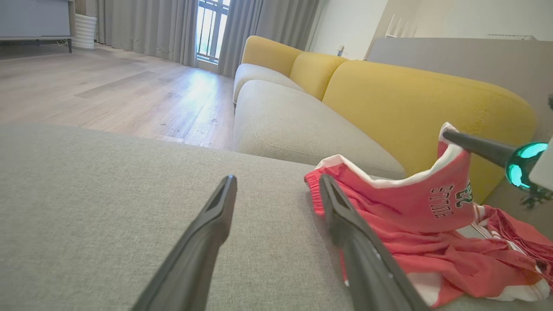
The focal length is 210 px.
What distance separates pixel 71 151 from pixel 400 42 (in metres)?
1.739

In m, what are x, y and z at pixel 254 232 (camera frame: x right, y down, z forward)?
(-0.023, 0.069, 0.217)

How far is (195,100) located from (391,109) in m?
1.510

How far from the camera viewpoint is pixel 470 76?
913mm

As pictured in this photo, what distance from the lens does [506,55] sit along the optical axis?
783mm

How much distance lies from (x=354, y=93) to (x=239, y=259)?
1.243m

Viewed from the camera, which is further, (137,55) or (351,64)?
(137,55)

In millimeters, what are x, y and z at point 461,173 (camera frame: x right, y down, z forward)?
(201, 10, 223)

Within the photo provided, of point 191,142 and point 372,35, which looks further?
point 372,35

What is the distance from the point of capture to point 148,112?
1.329m

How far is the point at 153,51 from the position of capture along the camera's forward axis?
3.054 m

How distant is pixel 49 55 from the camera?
175.8 cm

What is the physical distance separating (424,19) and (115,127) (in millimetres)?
2176

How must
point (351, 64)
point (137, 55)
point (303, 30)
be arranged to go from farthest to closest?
point (303, 30) → point (137, 55) → point (351, 64)

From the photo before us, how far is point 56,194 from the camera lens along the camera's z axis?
7.59 inches

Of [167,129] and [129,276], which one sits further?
[167,129]

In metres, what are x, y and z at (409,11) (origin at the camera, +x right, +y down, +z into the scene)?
(1.026, -1.184, 1.571)

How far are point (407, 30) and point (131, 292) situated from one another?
2.192m

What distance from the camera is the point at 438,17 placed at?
1.405m

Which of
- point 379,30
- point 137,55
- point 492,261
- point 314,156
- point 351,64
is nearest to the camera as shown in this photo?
point 492,261

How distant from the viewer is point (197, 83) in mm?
2372

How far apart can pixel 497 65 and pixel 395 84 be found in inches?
15.51

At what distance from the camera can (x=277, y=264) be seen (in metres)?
0.192
